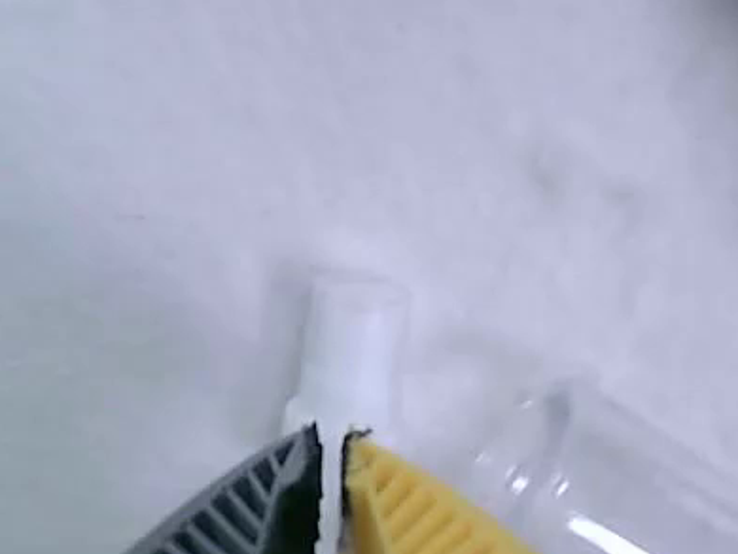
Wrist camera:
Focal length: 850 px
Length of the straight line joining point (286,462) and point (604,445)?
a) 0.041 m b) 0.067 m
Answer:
b
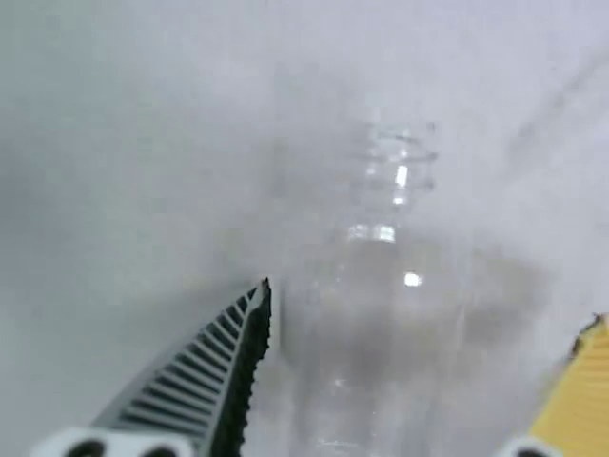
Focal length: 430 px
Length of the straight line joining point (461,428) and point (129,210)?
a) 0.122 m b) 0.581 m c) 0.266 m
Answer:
a
